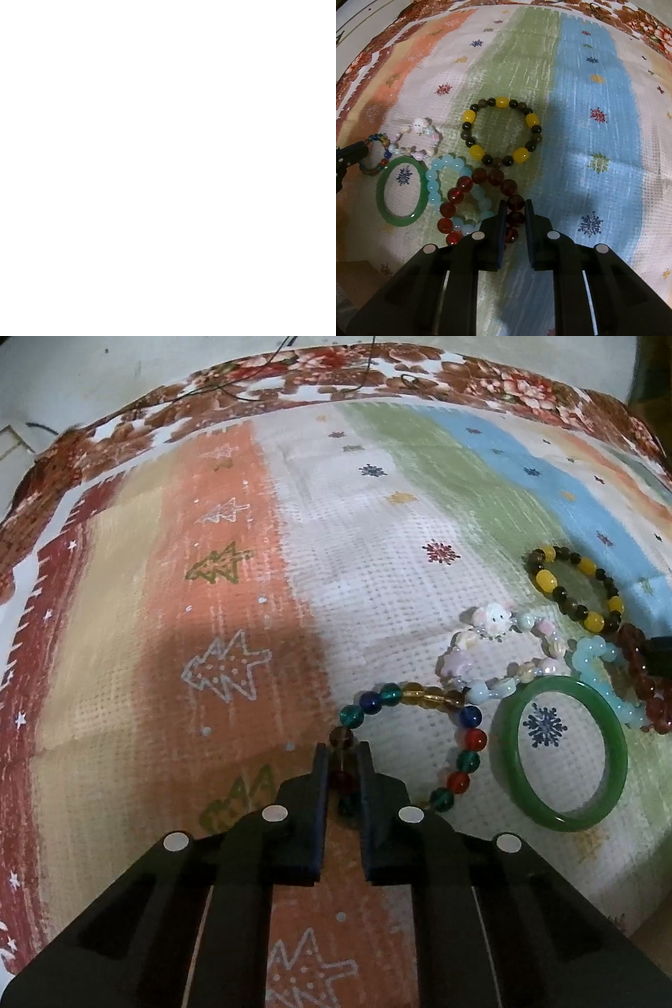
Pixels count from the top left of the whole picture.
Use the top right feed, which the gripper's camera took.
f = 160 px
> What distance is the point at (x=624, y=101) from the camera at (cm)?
approximately 14.9 cm
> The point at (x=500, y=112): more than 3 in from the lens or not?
yes
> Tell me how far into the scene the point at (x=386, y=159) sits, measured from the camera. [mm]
approximately 157 mm
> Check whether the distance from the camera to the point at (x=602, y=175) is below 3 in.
no
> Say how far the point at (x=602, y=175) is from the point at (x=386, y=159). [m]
approximately 0.240 m
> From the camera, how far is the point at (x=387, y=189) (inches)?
approximately 5.7 in
